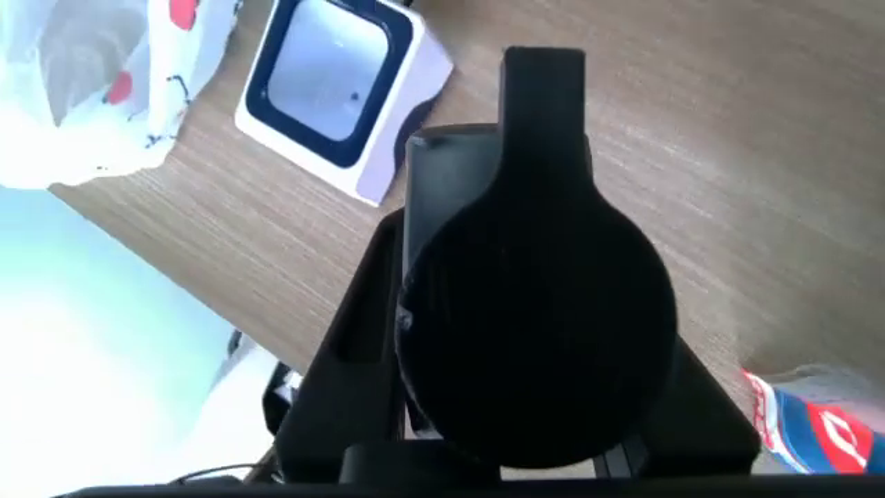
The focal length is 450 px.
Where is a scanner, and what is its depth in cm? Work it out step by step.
Position in the image: (340, 76)
Edges: (263, 39), (420, 124)
Size in the image = √((420 - 263)² + (124 - 39)²) = 179 px
Physical size ≈ 10.2 cm
Distance from the camera = focal length · physical size / size in the image = 450 · 10.2 / 179 = 25.6 cm
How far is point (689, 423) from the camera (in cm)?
7.3
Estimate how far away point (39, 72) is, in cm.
37.4
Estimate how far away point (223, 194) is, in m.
0.340
